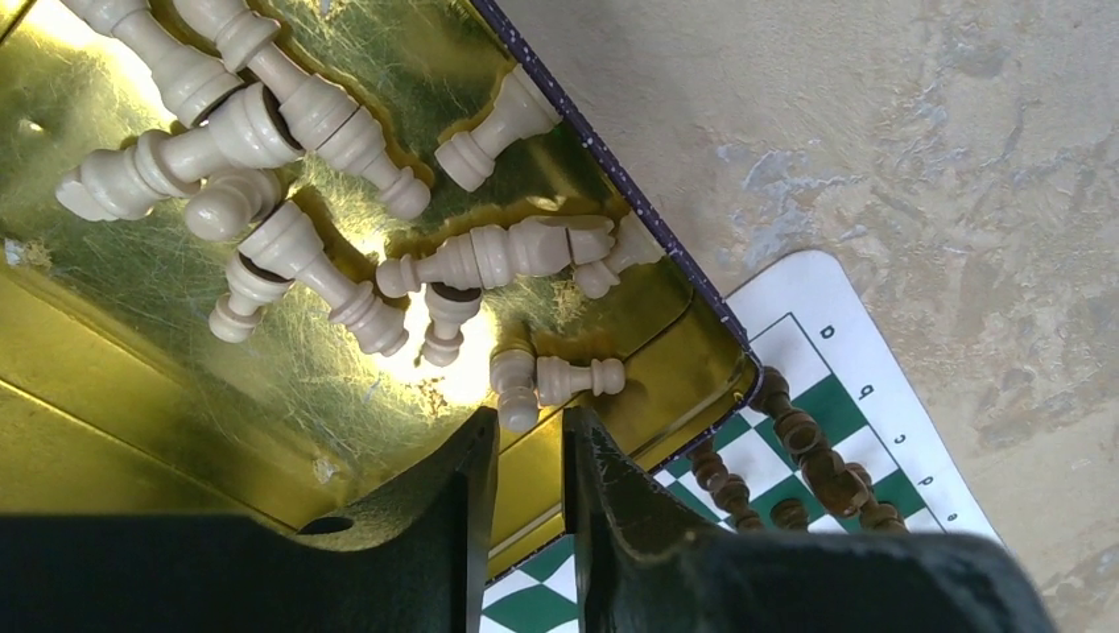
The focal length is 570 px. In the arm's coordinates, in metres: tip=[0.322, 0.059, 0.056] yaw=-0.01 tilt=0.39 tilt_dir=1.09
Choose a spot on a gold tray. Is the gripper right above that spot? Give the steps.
Gold tray: at (165, 421)
Where the gripper would land: (522, 350)
Offset right in the image ≈ -0.112 m
Offset up in the image ≈ -0.019 m
Image right, in the arm's axes = (cos(yaw), sin(yaw)) = (cos(-0.01), sin(-0.01)) = (1.000, -0.010)
Image up, in the arm's axes = (-sin(yaw), cos(yaw)) = (0.010, 1.000)
Move = offset right · image right + offset up · image up = -0.112 · (1.000, -0.010) + (-0.019) · (0.010, 1.000) = (-0.112, -0.018) m
Goal = tip + move = (0.322, 0.059) + (-0.112, -0.018) = (0.210, 0.041) m
Length of the move = √((-0.112)² + (-0.018)²) = 0.113 m
Lined up (within 0.02 m)? 0.113 ≥ 0.02, so no
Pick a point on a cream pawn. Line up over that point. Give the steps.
Cream pawn: at (281, 247)
Where the gripper would land: (522, 350)
Offset right in the image ≈ -0.059 m
Offset up in the image ≈ 0.041 m
Image right, in the arm's axes = (cos(yaw), sin(yaw)) = (cos(-0.01), sin(-0.01)) = (1.000, -0.010)
Image up, in the arm's axes = (-sin(yaw), cos(yaw)) = (0.010, 1.000)
Move = offset right · image right + offset up · image up = -0.059 · (1.000, -0.010) + 0.041 · (0.010, 1.000) = (-0.059, 0.042) m
Goal = tip + move = (0.322, 0.059) + (-0.059, 0.042) = (0.263, 0.101) m
Length of the move = √((-0.059)² + 0.042²) = 0.072 m
Already lined up (within 0.02 m)? 0.072 ≥ 0.02, so no
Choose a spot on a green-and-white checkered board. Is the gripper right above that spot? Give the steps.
Green-and-white checkered board: at (799, 306)
Where the gripper would land: (522, 350)
Offset right in the image ≈ 0.098 m
Offset up in the image ≈ 0.004 m
Image right, in the arm's axes = (cos(yaw), sin(yaw)) = (cos(-0.01), sin(-0.01)) = (1.000, -0.010)
Image up, in the arm's axes = (-sin(yaw), cos(yaw)) = (0.010, 1.000)
Move = offset right · image right + offset up · image up = 0.098 · (1.000, -0.010) + 0.004 · (0.010, 1.000) = (0.098, 0.003) m
Goal = tip + move = (0.322, 0.059) + (0.098, 0.003) = (0.420, 0.062) m
Length of the move = √(0.098² + 0.003²) = 0.098 m
Lined up (within 0.02 m)? 0.098 ≥ 0.02, so no
